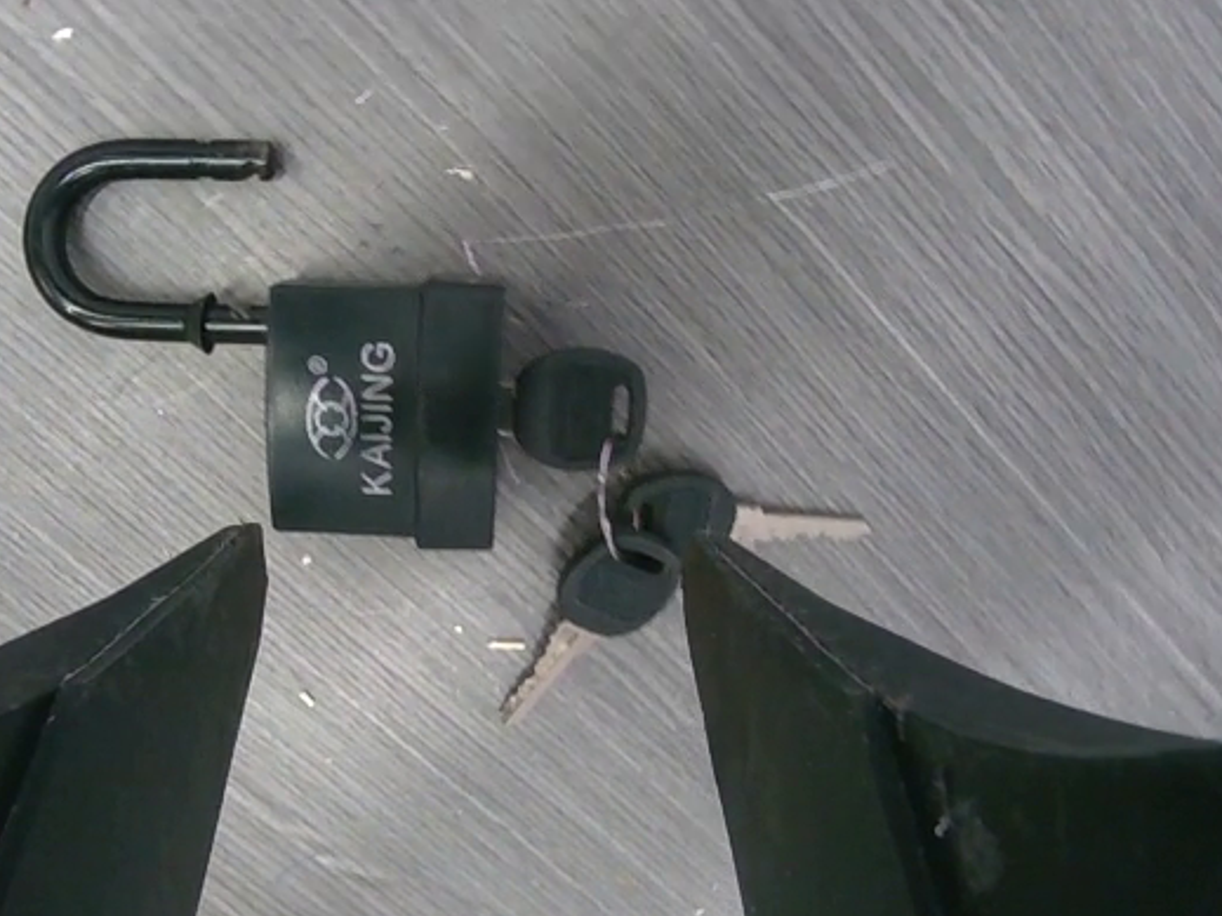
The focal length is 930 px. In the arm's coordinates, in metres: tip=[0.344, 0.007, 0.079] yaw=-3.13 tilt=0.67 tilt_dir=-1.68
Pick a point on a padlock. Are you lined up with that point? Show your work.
Padlock: at (384, 375)
Spot straight below the gripper: (455, 486)
Error right in the picture ≈ -0.014 m
Error up in the picture ≈ 0.023 m
Picture right, in the arm's axes = (cos(yaw), sin(yaw)) = (cos(-3.13), sin(-3.13)) = (-1.000, -0.012)
Picture up, in the arm's axes = (-sin(yaw), cos(yaw)) = (0.012, -1.000)
Move = error right * picture right + error up * picture up = -0.014 * (-1.000, -0.012) + 0.023 * (0.012, -1.000) = (0.014, -0.023) m
New position = tip + move = (0.344, 0.007) + (0.014, -0.023) = (0.358, -0.016) m
Distance to move = sqrt(0.014^2 + (-0.023)^2) = 0.027 m
Lined up (within 0.02 m)? 0.027 >= 0.02, so no
